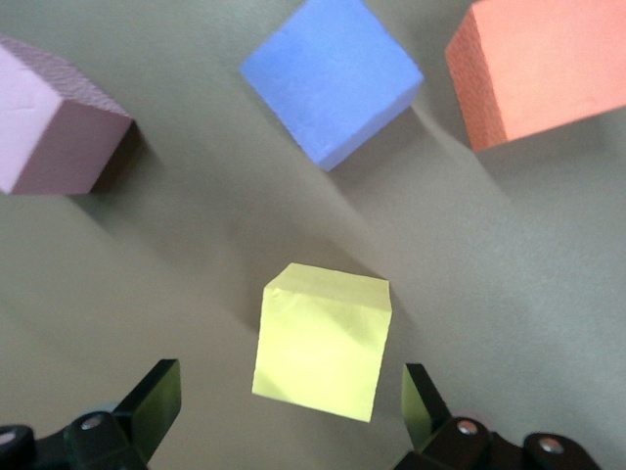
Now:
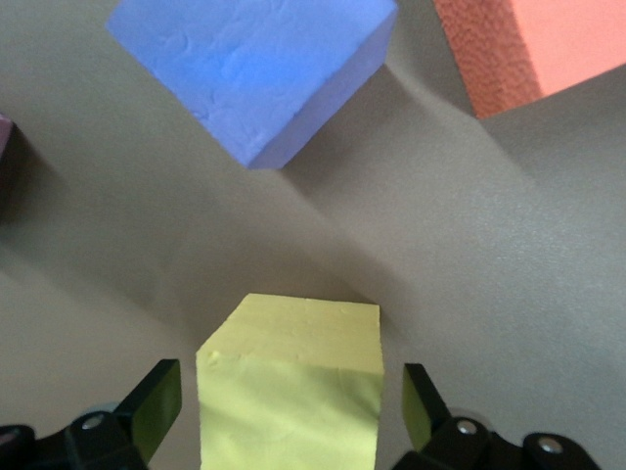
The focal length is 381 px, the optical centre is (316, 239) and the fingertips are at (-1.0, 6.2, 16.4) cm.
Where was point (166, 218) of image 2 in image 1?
[236, 200]
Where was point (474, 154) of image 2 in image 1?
[469, 175]
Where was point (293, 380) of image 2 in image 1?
[329, 312]
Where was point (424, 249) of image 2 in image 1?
[426, 241]
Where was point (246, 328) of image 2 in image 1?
[295, 280]
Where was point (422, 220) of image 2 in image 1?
[426, 220]
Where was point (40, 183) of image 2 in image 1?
[144, 165]
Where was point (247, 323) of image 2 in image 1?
[295, 277]
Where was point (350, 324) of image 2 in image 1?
[368, 287]
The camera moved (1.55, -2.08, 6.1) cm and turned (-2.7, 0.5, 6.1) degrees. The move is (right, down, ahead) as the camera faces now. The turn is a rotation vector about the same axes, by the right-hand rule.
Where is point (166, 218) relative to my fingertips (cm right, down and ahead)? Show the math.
Match in image 1: (236, 200)
Lens distortion: small
Corrected for the turn = (236, 200) rotated by (2.7, -0.5, -6.1) degrees = (227, 191)
Parallax in x = 227 - 166 = 61 px
Pixels from centre = 227 - 316 = -89 px
Depth = (focal length × move right - pixels from centre × move ahead) / parallax = (381 × 1.55 - (-89) × 6.1) / 61 = (590.55 - (-542.9)) / 61 = 1133.45 / 61 = 18.6 cm
Right of the camera = (x - centre x) × depth / focal length = (166 - 316) × 18.6 / 381 = -7.3 cm
Down from the camera = (y - centre y) × depth / focal length = (218 - 239) × 18.6 / 381 = -1.0 cm
From the fingertips = (right, down, depth) - fingertips = (-7.3, -1.0, 18.6) - (-1.0, 6.2, 16.4) = (-6.3, -7.2, 2.2) cm
Between the fingers? no
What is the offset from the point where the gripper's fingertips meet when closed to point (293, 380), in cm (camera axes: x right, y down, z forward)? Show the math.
Match in image 1: (329, 312)
Lens distortion: small
Corrected for the turn = (329, 312) rotated by (2.7, -0.5, -6.1) degrees = (332, 292)
Parallax in y = 292 - 380 = -88 px
Pixels from centre = 292 - 239 = 53 px
Depth = (focal length × move down - pixels from centre × move ahead) / parallax = (381 × (-2.08) - 53 × 6.1) / (-88) = (-792.48 - 323.3) / (-88) = -1115.78 / (-88) = 12.7 cm
Right of the camera = (x - centre x) × depth / focal length = (293 - 316) × 12.7 / 381 = -0.8 cm
Down from the camera = (y - centre y) × depth / focal length = (380 - 239) × 12.7 / 381 = 4.7 cm
From the fingertips = (right, down, depth) - fingertips = (-0.8, 4.7, 12.7) - (-1.0, 6.2, 16.4) = (0.2, -1.5, -3.7) cm
Between the fingers? no
